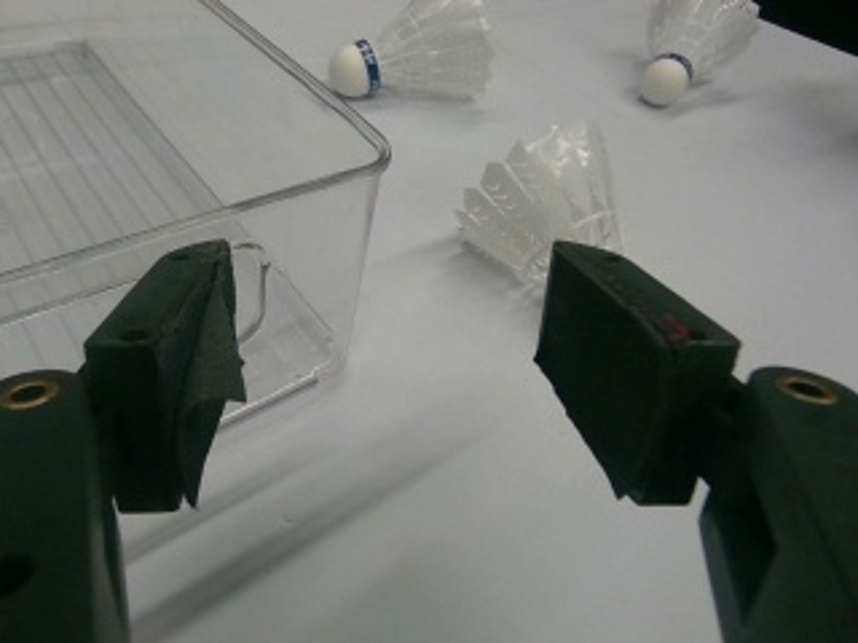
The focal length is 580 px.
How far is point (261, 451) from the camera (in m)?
0.167
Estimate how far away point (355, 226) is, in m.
0.143
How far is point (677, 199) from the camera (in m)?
0.287
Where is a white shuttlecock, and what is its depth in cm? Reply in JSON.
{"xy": [427, 57], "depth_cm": 29.8}
